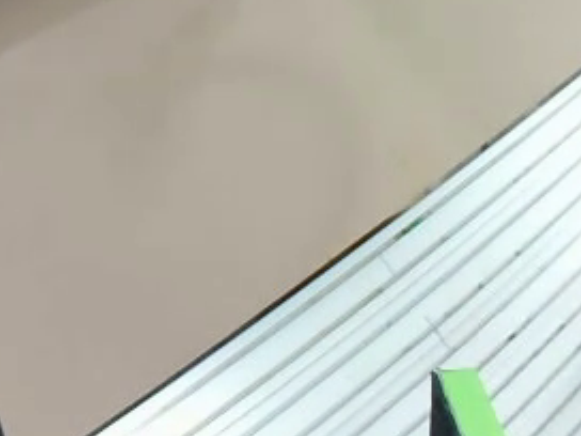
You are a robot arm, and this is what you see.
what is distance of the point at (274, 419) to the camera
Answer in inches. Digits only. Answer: 26.6
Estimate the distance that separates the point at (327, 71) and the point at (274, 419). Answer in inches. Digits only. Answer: 12.0
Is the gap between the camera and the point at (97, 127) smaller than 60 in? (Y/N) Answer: Y.
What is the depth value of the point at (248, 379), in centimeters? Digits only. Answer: 68.0
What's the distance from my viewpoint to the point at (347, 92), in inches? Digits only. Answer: 24.8
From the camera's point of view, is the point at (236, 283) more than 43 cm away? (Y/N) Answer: Y.
